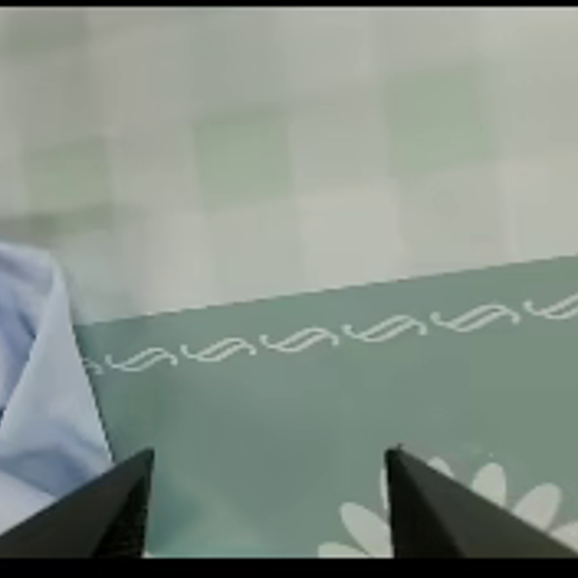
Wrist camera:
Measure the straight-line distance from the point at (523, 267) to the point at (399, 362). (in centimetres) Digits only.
6.0
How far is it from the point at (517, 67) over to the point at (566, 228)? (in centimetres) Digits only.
6.4
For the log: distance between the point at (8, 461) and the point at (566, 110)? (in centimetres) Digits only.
27.5
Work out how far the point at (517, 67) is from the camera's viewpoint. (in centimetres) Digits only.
29.4
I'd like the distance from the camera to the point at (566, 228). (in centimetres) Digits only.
29.0
